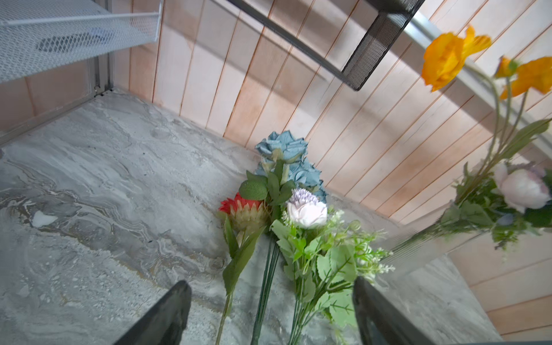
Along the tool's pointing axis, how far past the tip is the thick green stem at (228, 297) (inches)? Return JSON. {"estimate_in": 3.8}
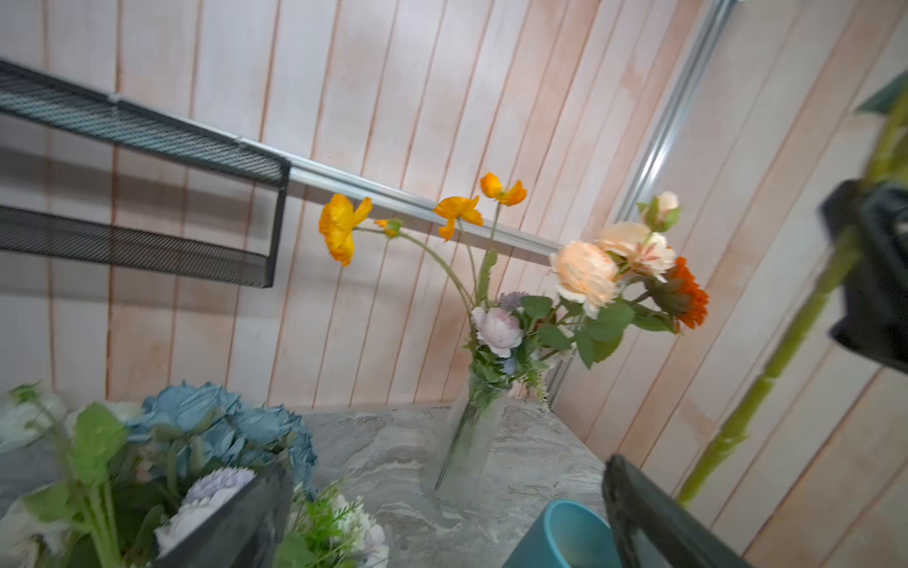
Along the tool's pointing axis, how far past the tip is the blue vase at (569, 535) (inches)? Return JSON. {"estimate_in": 3.4}
